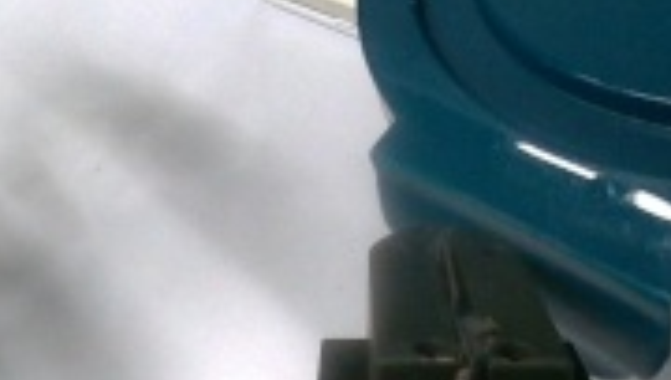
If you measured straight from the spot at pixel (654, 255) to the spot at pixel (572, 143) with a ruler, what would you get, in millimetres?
17 mm

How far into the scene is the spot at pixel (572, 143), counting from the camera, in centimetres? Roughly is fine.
9 cm

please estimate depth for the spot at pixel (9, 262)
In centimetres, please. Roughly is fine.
28 cm

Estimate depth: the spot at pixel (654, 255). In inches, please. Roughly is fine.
3 in

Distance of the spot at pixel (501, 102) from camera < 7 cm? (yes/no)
No

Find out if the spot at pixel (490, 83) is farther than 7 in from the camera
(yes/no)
No

